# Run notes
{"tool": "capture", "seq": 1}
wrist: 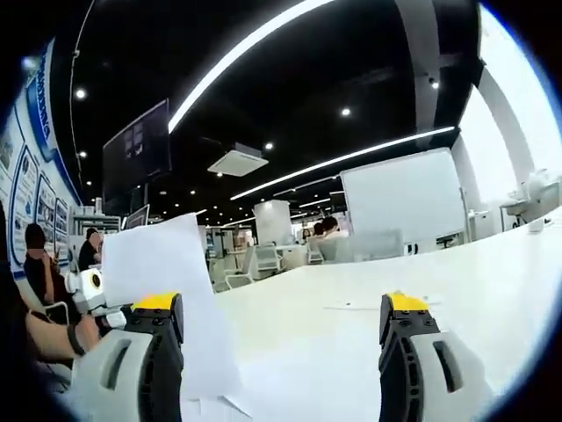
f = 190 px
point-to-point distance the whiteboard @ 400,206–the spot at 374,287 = 0.820 m
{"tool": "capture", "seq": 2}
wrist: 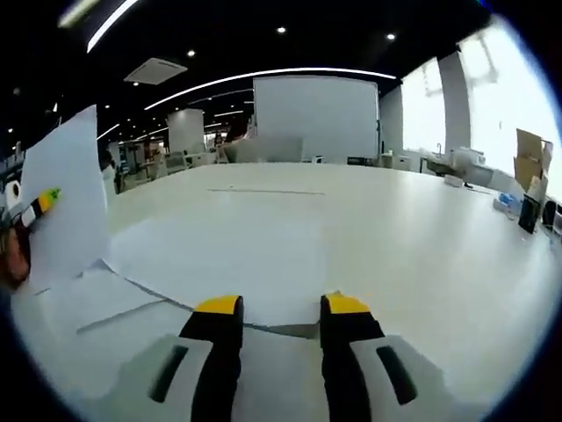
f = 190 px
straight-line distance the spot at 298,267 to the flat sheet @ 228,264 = 0.070 m
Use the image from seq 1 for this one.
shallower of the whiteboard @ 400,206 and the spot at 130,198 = the whiteboard @ 400,206
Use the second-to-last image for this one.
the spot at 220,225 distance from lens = 5.422 m
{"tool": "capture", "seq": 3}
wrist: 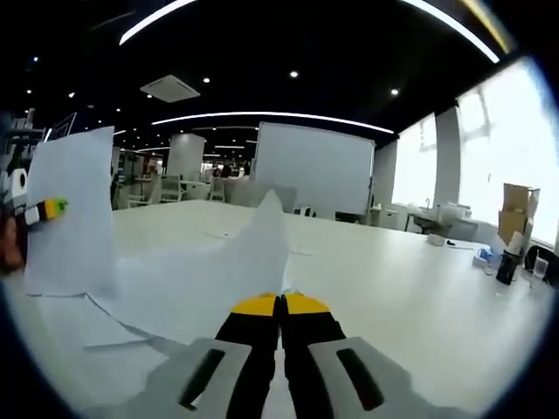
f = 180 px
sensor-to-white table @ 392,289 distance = 0.285 m
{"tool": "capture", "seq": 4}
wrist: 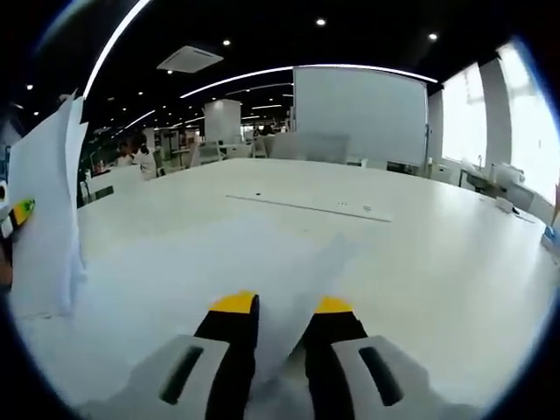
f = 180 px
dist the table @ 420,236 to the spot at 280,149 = 0.964 m
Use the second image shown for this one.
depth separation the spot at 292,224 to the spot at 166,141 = 4.330 m
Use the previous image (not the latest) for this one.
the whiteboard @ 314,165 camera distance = 1.307 m
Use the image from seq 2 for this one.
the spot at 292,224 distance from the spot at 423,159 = 2.804 m
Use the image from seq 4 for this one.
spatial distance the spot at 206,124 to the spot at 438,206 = 5.346 m
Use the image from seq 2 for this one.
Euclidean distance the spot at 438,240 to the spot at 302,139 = 0.961 m
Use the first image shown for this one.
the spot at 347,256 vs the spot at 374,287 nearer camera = the spot at 374,287
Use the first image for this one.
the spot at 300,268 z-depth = 1.102 m
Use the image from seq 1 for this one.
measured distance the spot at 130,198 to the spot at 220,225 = 4.235 m
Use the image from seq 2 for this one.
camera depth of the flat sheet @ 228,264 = 0.179 m
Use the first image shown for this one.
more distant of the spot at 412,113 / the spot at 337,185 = the spot at 337,185
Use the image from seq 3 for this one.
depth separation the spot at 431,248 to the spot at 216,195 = 3.024 m
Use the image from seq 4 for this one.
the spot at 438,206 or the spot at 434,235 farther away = the spot at 438,206
